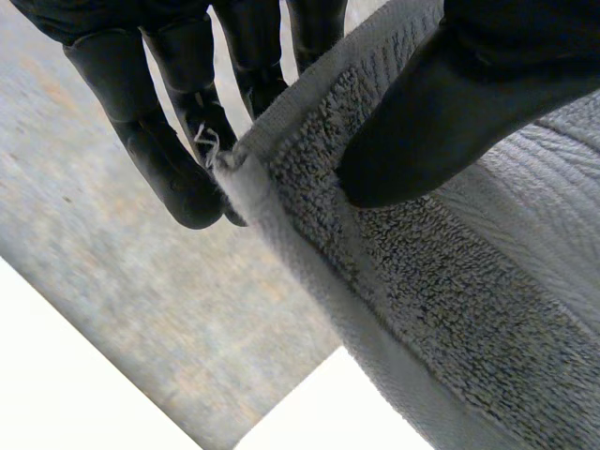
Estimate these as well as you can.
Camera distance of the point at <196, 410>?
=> 60.1 cm
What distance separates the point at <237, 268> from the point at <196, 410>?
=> 24.4 cm
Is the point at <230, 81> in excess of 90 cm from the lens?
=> no
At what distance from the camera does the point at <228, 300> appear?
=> 59.7 cm
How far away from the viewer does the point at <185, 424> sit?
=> 59.9 cm
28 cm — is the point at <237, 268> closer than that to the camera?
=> no
